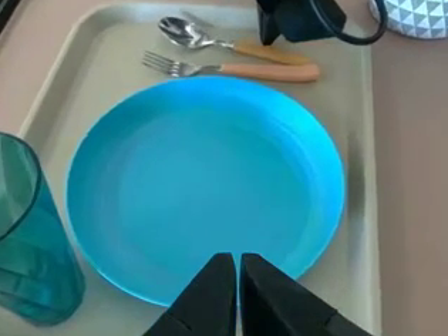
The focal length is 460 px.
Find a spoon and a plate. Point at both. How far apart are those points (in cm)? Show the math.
Spoon: pixel (182, 32), depth ~ 56.5 cm
Plate: pixel (208, 172), depth ~ 45.0 cm
Difference in the image plane ~ 18.0 cm
Depth difference = 56.5 - 45.0 = 11.5 cm
Straight-line distance = sqrt(difference in the image plane**2 + depth difference**2) = sqrt(18.0**2 + 11.5**2) = 21.4 cm
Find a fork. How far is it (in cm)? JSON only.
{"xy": [296, 73], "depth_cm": 51.8}
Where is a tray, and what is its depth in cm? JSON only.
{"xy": [97, 74], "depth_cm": 54.9}
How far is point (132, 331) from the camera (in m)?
0.376
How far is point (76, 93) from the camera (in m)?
0.533
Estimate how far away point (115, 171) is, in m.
0.459
